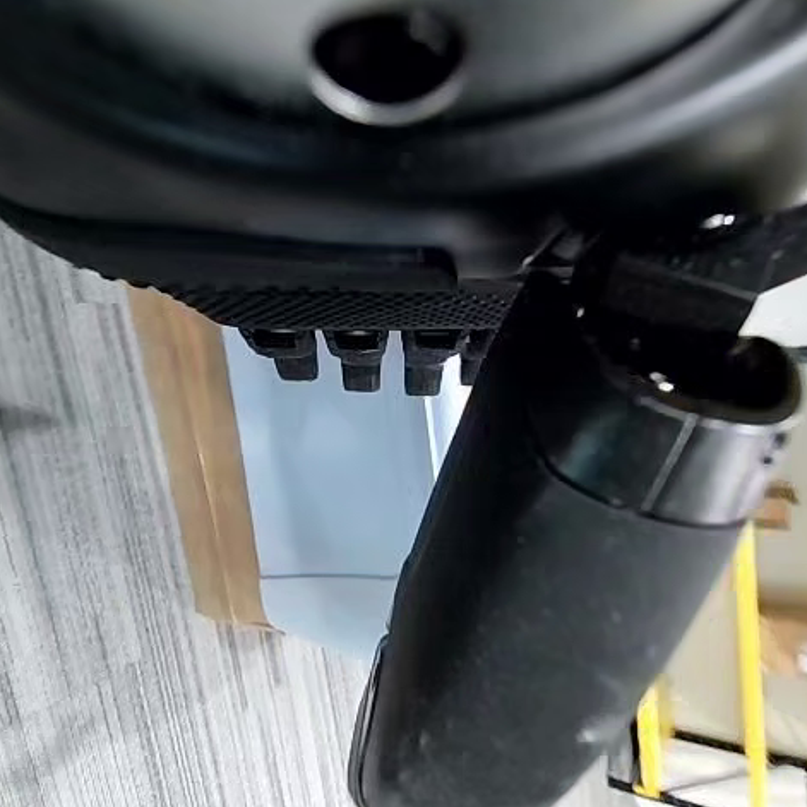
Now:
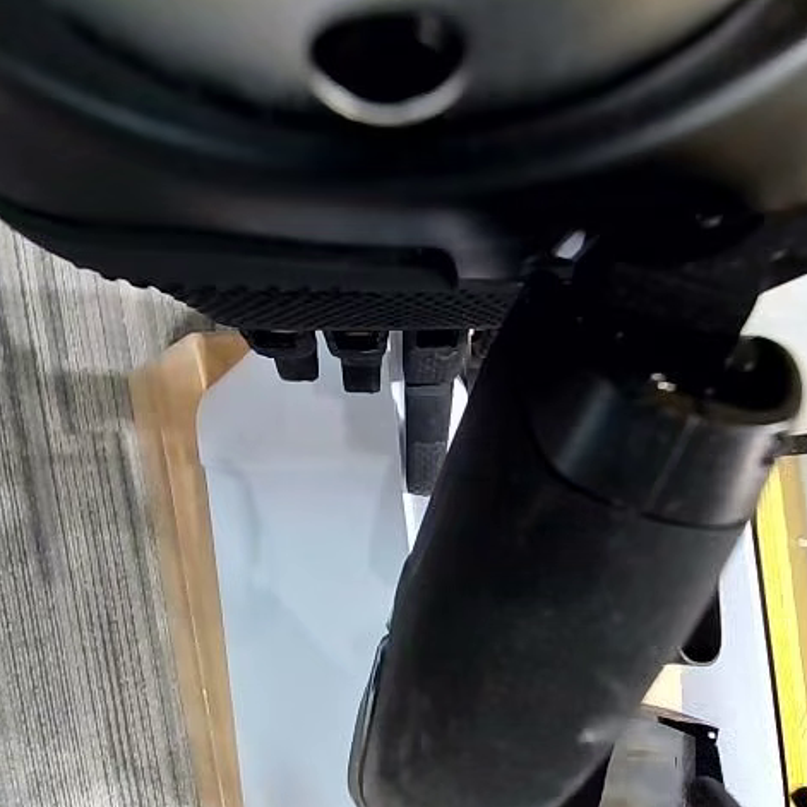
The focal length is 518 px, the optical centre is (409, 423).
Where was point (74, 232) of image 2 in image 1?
on the gripper
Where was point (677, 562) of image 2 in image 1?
on the gripper
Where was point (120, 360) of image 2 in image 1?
hidden
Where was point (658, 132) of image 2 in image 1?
on the gripper
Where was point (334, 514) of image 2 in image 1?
hidden
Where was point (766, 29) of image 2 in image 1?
on the gripper
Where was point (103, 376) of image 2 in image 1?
hidden
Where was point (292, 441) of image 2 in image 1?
hidden
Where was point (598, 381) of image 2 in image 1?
on the gripper
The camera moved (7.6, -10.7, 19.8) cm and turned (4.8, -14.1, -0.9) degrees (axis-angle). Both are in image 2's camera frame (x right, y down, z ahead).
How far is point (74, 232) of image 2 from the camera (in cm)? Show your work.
Match in image 1: it moves with the camera, so can't triangulate
Estimated depth ≈ 5.8 cm
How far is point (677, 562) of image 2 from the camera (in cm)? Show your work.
Match in image 1: it moves with the camera, so can't triangulate
Estimated depth ≈ 6.3 cm
